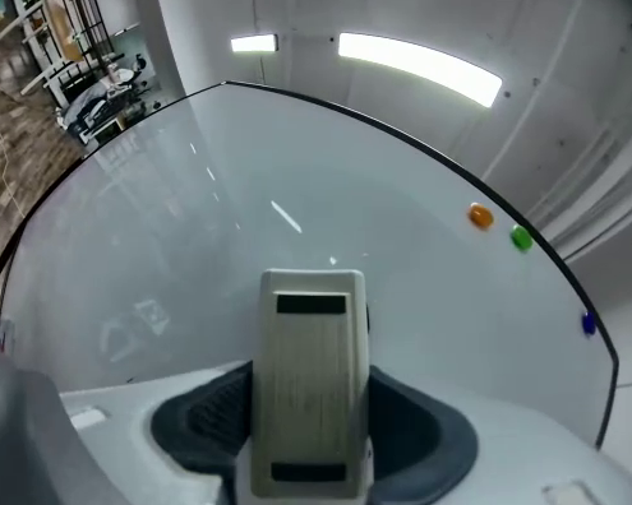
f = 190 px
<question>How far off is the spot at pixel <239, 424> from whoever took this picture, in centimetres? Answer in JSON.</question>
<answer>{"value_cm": 6.5}</answer>
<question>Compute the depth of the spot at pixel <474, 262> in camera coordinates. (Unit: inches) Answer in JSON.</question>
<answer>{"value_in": 5.7}</answer>
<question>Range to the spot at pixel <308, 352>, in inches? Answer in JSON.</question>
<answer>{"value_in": 3.0}</answer>
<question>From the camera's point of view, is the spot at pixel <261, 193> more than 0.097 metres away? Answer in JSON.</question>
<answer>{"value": true}</answer>
